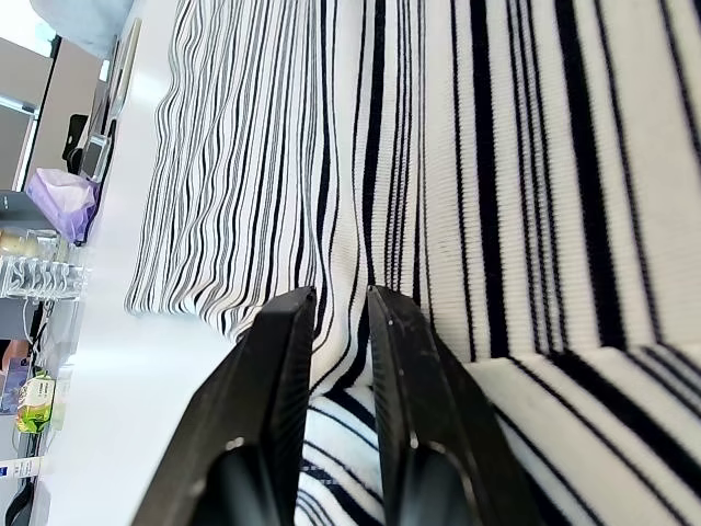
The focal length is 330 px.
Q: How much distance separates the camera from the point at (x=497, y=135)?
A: roughly 3.3 inches
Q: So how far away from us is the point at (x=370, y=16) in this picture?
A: roughly 4.9 inches
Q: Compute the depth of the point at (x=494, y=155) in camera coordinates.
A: roughly 3.3 inches
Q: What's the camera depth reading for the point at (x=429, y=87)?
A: roughly 3.9 inches
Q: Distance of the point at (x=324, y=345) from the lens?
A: roughly 4.3 inches
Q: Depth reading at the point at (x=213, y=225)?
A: roughly 7.8 inches
